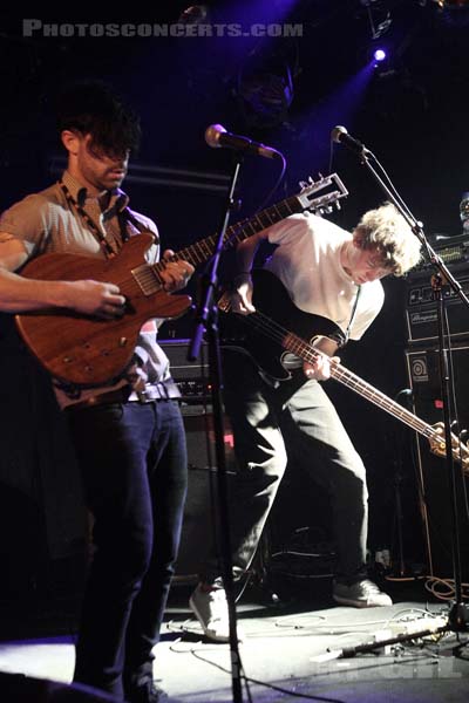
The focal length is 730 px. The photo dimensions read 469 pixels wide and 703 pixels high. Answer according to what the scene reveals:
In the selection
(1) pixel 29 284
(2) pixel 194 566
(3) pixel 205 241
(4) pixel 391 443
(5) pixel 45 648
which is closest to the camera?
(1) pixel 29 284

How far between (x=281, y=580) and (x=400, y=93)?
12.0 feet

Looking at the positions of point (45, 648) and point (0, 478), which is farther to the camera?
point (0, 478)

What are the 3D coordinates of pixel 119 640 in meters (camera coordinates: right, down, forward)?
(-0.36, 0.91, 2.28)

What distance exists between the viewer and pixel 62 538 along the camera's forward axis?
480 centimetres

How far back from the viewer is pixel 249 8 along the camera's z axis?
197 inches

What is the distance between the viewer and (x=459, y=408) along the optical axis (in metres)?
4.39

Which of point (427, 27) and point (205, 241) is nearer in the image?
point (205, 241)

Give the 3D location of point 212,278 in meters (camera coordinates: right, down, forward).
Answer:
(-0.07, -0.23, 2.24)

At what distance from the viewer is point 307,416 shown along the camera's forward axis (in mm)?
4078

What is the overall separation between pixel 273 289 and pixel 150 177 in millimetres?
1810

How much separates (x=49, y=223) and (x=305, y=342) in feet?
6.16

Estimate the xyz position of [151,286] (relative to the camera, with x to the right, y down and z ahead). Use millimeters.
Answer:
(-282, -222, 2479)

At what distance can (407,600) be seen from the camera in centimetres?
425

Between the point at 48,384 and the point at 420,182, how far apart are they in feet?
10.5

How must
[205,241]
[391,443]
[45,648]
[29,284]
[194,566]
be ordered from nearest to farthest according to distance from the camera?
[29,284] < [205,241] < [45,648] < [194,566] < [391,443]

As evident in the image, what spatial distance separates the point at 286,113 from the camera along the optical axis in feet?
17.4

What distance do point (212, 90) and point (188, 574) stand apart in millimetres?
3452

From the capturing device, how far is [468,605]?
12.4 ft

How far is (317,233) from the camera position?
13.3 feet

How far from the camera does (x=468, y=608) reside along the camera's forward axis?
3455mm

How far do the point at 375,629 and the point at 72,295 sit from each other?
242 centimetres

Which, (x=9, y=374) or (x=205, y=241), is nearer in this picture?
(x=205, y=241)
